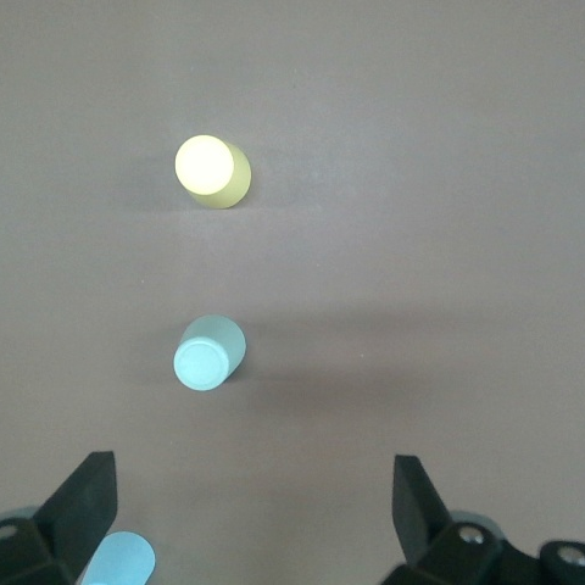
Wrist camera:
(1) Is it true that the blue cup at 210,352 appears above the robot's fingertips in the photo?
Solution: yes
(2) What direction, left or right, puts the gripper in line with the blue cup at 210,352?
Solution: left
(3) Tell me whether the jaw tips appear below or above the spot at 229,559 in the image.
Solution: above
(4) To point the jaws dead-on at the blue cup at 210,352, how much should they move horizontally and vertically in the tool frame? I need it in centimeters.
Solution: 6.7 centimeters left / 3.4 centimeters down
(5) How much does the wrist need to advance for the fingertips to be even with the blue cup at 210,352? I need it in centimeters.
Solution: 30.6 centimeters
